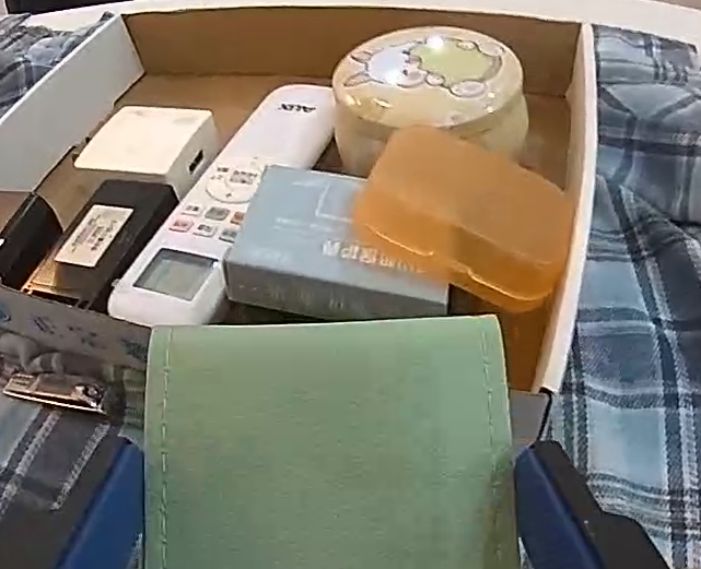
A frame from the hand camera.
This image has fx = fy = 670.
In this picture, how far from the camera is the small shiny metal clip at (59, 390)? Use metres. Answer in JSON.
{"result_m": 0.208}
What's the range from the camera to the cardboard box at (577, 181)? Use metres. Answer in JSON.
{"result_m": 0.201}
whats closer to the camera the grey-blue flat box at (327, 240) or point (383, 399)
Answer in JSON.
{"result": "point (383, 399)"}
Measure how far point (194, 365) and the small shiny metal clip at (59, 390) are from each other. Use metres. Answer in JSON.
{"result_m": 0.107}
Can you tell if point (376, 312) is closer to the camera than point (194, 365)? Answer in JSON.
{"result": false}
